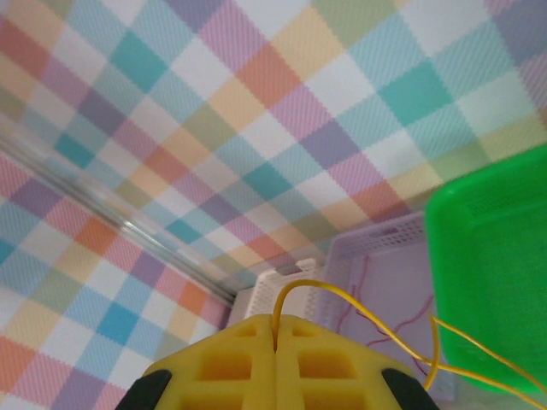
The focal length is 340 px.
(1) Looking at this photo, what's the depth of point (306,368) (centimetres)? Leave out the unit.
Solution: 7.3
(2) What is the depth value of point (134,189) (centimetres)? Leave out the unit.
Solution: 88.5
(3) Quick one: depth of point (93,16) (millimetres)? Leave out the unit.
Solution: 573
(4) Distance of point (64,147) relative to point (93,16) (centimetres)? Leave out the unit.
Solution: 37.5
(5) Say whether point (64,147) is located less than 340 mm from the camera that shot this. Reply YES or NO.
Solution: NO.
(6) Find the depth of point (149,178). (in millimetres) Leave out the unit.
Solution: 842
